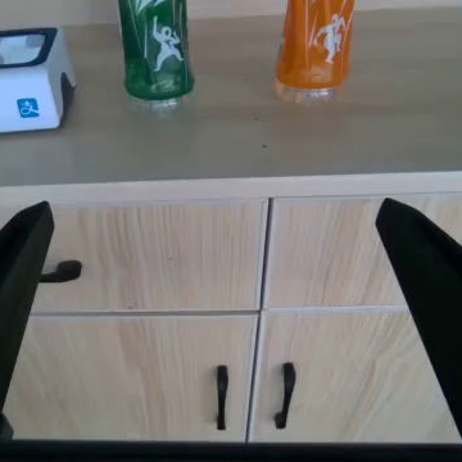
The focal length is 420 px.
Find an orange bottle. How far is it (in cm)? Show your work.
Position in the image: (315, 46)
Edge pixels: (280, 48), (349, 52)
Size in the image = √((349 − 280)² + (52 − 48)²) = 69 px
Real size ≈ 6.2 cm
Depth = focal length × real size ÷ size in the image = 420 × 6.2 ÷ 69 = 37.7 cm
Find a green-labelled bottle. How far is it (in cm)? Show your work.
Position in the image: (157, 48)
Edge pixels: (123, 53), (187, 48)
Size in the image = √((187 − 123)² + (53 − 48)²) = 64 px
Real size ≈ 5.6 cm
Depth = focal length × real size ÷ size in the image = 420 × 5.6 ÷ 64 = 36.8 cm
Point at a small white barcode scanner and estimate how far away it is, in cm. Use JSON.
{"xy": [9, 84], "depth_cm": 35.6}
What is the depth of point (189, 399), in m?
0.51
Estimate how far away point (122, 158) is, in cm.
33.8
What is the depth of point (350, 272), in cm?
37.5
